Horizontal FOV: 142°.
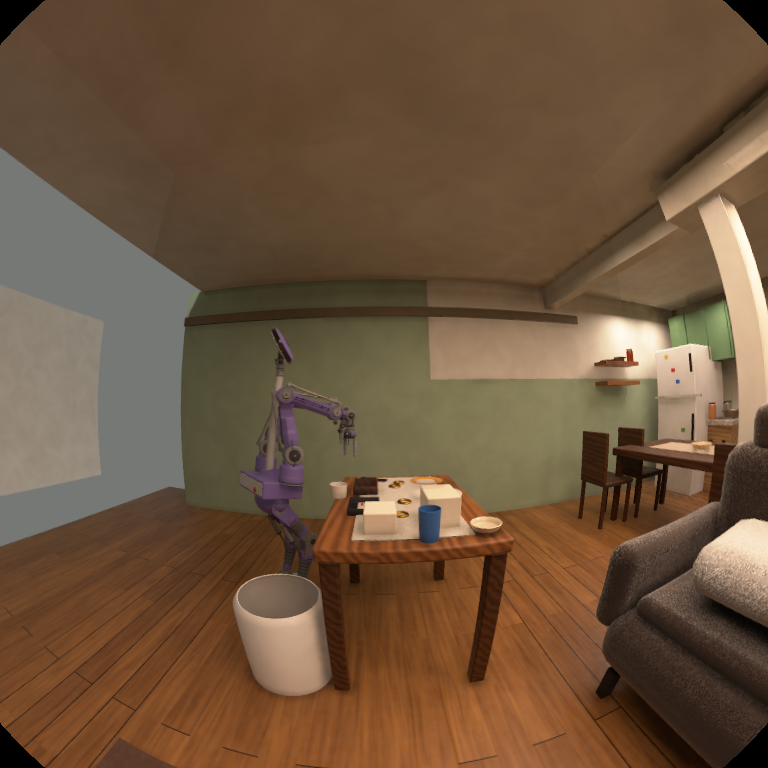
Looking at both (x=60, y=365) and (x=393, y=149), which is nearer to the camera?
(x=393, y=149)

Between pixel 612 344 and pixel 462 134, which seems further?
pixel 612 344

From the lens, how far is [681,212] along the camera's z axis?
101.3 centimetres

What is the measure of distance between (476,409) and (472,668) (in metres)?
2.670

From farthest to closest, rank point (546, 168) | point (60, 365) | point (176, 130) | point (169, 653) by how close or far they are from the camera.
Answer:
point (60, 365) > point (546, 168) > point (176, 130) > point (169, 653)

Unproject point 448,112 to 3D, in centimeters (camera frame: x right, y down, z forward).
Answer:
(32.2, -135.4, 109.7)

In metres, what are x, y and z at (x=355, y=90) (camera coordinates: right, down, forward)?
(-0.132, -1.359, 0.967)

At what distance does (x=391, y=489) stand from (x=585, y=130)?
2.306 m

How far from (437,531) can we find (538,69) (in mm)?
1963

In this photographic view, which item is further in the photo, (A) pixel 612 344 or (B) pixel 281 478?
(A) pixel 612 344

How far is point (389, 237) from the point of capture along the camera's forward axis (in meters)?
2.450

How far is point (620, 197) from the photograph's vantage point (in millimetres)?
1470

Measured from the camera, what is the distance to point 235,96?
0.882 m

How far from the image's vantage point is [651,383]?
3.390 m

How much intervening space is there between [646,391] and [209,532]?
5.806 meters

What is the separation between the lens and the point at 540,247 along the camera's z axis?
2434 millimetres

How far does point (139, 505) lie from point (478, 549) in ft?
12.922

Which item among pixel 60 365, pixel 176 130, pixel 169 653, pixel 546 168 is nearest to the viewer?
pixel 169 653

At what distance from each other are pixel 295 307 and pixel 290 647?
125.64 inches

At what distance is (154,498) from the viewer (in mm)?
3127

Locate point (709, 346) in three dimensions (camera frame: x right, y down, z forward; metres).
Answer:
(4.336, -0.500, 2.442)

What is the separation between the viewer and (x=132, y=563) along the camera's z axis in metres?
1.555

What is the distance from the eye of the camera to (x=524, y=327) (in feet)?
11.069
